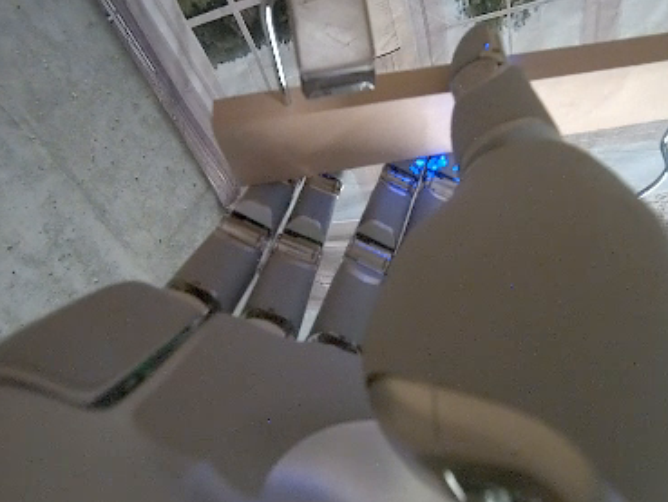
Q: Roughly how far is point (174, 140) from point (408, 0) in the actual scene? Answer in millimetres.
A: approx. 508 millimetres
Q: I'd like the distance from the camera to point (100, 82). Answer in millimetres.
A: approx. 664 millimetres
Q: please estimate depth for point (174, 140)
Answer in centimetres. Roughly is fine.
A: approx. 79 centimetres
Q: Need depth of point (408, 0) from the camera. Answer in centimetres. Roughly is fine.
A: approx. 48 centimetres
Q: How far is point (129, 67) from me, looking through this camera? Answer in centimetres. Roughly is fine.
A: approx. 71 centimetres
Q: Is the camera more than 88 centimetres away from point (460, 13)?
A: no
